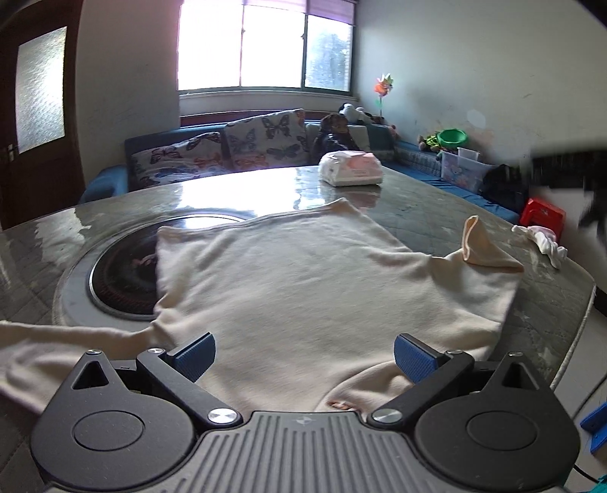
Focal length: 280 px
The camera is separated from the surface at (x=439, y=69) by 185 cm.
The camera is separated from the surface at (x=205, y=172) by 159 cm.
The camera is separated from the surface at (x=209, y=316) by 22 cm.
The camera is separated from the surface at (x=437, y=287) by 25 cm.
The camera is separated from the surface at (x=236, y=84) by 233 cm.
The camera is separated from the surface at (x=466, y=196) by 169 cm.
